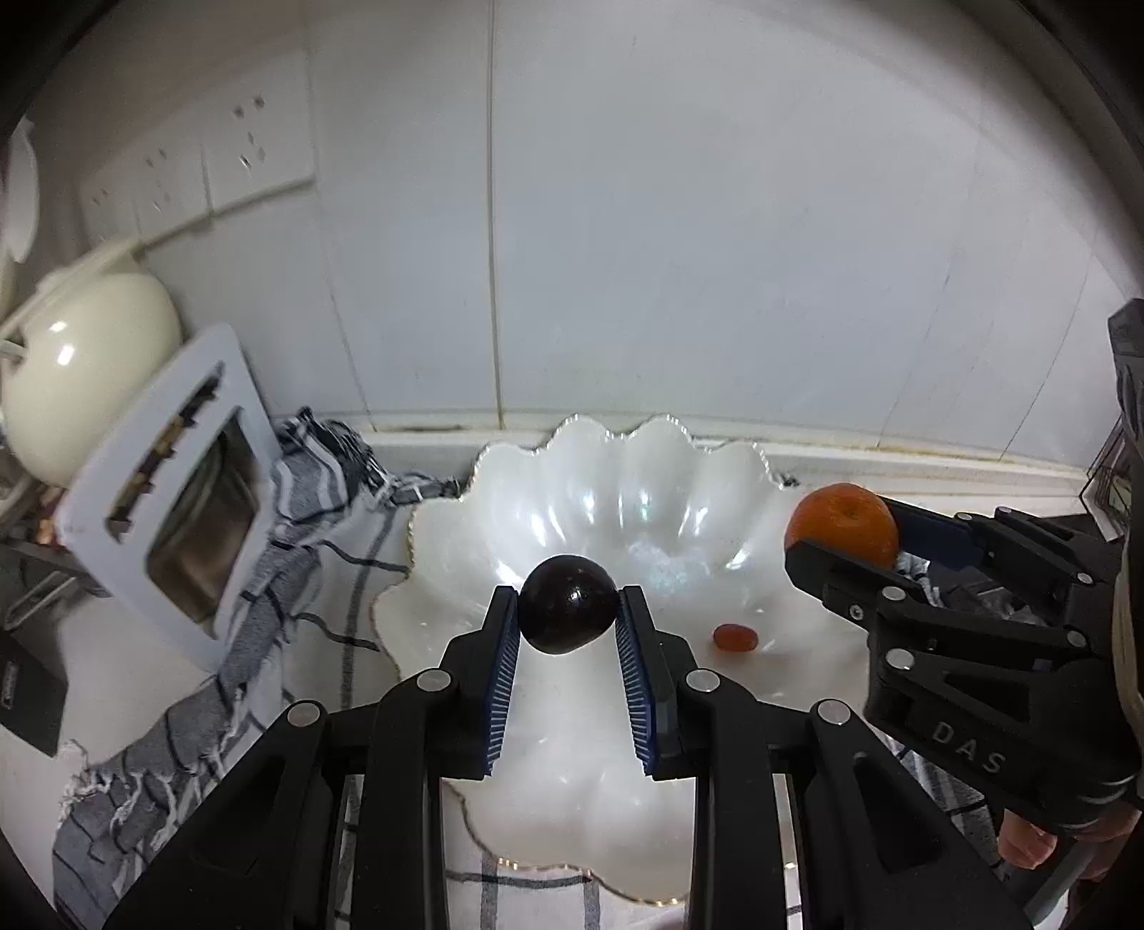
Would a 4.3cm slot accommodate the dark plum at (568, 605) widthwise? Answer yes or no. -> yes
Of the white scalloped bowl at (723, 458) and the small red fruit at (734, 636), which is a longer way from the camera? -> It's the white scalloped bowl.
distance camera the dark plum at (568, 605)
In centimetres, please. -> It's 11.2cm away.
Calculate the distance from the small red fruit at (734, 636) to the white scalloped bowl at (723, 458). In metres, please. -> Straight line: 0.124m.
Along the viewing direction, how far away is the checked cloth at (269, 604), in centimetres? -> Estimated at 23.2cm.
